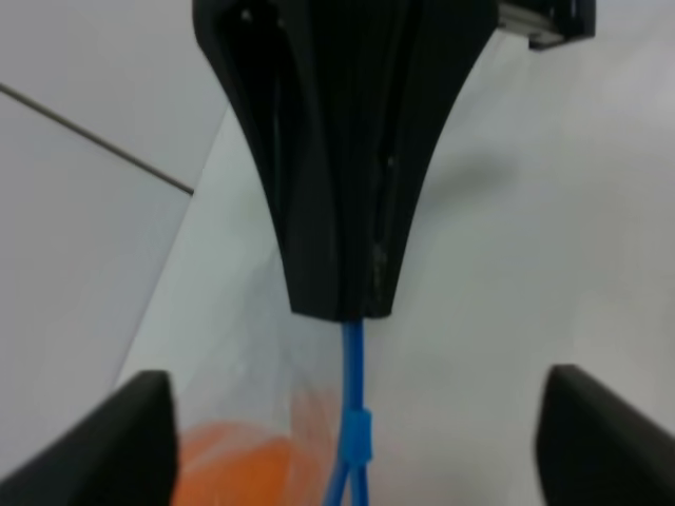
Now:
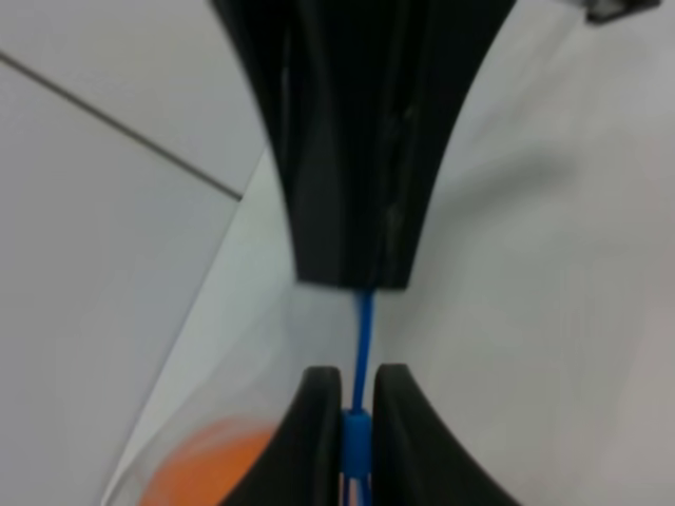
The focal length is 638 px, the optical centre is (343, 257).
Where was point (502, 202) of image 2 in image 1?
[455, 202]
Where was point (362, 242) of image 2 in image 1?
[353, 279]
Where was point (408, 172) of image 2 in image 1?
[391, 215]
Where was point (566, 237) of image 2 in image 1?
[515, 236]
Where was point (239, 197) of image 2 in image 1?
[191, 192]
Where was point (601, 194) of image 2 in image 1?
[545, 196]
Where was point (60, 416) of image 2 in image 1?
[26, 421]
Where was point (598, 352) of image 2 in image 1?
[548, 343]
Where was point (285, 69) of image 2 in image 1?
[274, 120]
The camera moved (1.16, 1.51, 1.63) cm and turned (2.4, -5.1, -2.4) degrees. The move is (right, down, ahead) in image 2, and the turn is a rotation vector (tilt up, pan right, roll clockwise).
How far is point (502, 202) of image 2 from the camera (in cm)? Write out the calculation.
In image 1: (455, 202)
Lens distortion: small
Without the rotation = (455, 202) rotated by (-2.4, 5.1, 2.4) degrees = (516, 234)
Shift in y = 234 - 202 = 32 px
Pixels from centre = 234 - 257 = -23 px
Depth = (focal length * move down - pixels from centre * move ahead) / shift = (638 * 1.51 - (-23) * 1.63) / 32 = (963.38 - (-37.49)) / 32 = 1000.87 / 32 = 31.3 cm
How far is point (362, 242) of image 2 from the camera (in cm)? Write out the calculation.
In image 1: (353, 279)
Lens distortion: small
Without the rotation = (353, 279) rotated by (-2.4, 5.1, 2.4) degrees = (409, 308)
Shift in y = 308 - 242 = 66 px
Pixels from centre = 308 - 257 = 51 px
Depth = (focal length * move down - pixels from centre * move ahead) / shift = (638 * 1.51 - 51 * 1.63) / 66 = (963.38 - 83.13) / 66 = 880.25 / 66 = 13.3 cm
